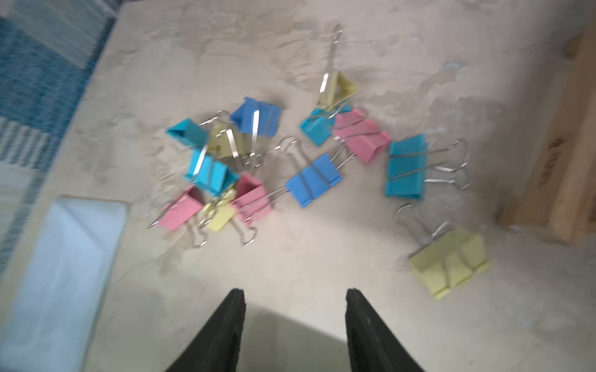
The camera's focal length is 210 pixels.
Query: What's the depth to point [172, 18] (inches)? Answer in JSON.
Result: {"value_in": 14.7}
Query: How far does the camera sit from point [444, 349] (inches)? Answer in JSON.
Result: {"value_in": 6.6}
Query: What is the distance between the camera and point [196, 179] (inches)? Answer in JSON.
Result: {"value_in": 8.8}
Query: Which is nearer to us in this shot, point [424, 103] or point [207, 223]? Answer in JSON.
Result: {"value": "point [424, 103]"}
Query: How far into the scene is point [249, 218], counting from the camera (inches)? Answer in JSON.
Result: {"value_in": 8.5}
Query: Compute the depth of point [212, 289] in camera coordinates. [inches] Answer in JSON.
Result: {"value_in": 9.2}
